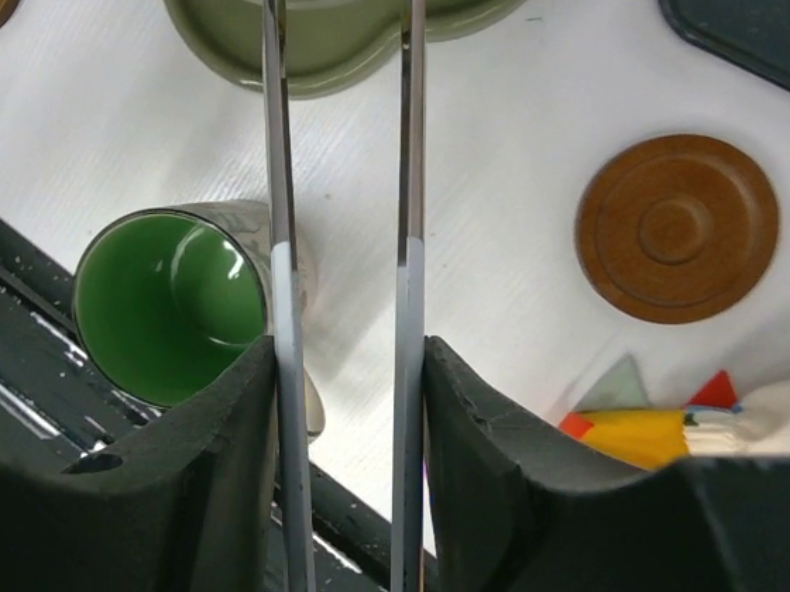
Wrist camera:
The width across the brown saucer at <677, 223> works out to 10.8cm.
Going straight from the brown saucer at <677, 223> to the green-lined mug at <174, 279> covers 30.7cm.
